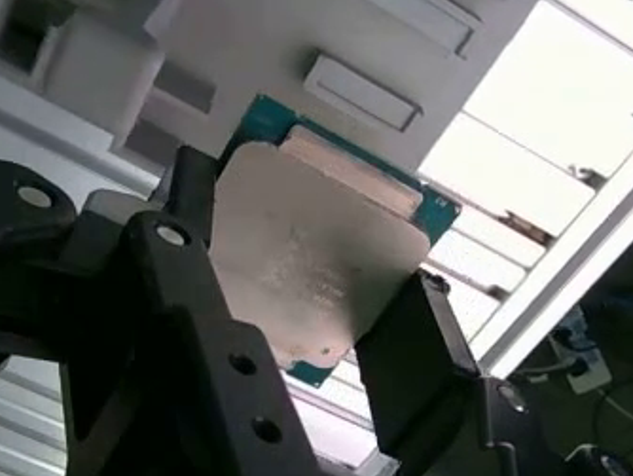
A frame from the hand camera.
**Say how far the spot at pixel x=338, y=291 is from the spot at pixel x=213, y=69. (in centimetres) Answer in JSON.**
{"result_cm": 23.3}

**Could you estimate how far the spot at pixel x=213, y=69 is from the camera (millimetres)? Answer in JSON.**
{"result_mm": 358}

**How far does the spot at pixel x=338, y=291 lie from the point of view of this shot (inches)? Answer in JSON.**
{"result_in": 5.9}

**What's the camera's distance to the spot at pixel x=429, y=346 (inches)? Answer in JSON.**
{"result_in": 5.3}

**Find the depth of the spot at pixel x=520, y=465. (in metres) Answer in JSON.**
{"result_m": 0.099}

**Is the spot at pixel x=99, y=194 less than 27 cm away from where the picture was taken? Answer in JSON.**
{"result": true}

